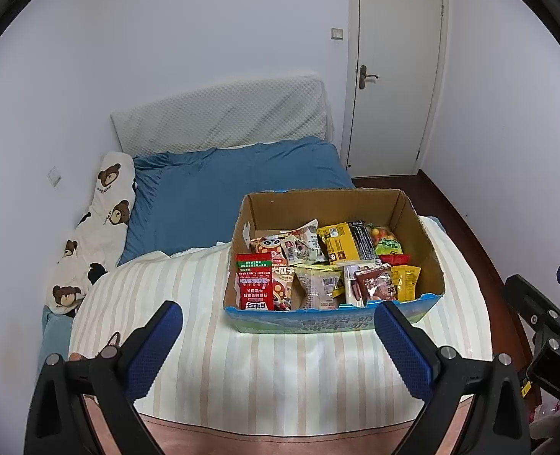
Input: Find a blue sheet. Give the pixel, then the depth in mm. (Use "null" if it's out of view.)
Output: [236, 179], 1257 mm
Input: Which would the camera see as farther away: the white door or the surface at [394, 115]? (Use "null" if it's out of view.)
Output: surface at [394, 115]
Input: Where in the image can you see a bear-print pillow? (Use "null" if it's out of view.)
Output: [94, 227]
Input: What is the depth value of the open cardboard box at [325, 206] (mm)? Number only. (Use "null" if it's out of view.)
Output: 476
